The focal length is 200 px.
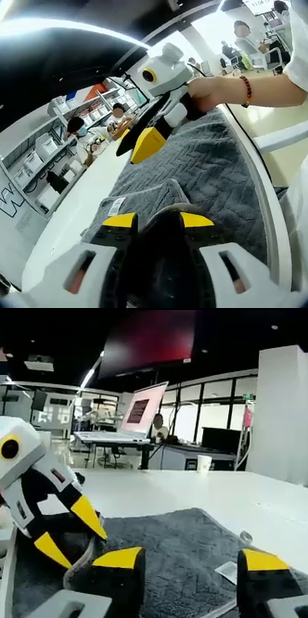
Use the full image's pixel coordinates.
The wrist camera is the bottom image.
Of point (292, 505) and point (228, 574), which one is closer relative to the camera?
point (228, 574)

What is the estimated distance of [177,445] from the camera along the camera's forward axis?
2821 millimetres

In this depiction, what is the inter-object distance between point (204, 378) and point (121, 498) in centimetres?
485.0

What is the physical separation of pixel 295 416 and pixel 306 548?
253.6 centimetres

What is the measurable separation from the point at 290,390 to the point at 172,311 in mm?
2347

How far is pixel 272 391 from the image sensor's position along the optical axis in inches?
91.35

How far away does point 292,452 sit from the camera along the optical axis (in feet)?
6.934

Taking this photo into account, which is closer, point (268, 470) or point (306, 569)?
point (306, 569)

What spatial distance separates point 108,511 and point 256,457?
2708 millimetres

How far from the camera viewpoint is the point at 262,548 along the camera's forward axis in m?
0.268

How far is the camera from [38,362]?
4155 mm

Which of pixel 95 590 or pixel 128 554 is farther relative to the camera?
pixel 128 554

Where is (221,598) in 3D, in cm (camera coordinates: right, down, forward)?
(6.2, 13.9, 15.6)

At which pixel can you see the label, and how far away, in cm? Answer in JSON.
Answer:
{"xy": [227, 571], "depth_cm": 19.9}

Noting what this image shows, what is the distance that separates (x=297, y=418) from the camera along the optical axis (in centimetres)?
203.8

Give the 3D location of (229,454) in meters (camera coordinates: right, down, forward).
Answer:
(1.143, -0.149, 2.816)

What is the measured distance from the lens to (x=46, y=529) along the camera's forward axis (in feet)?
0.586

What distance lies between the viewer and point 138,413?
858 mm
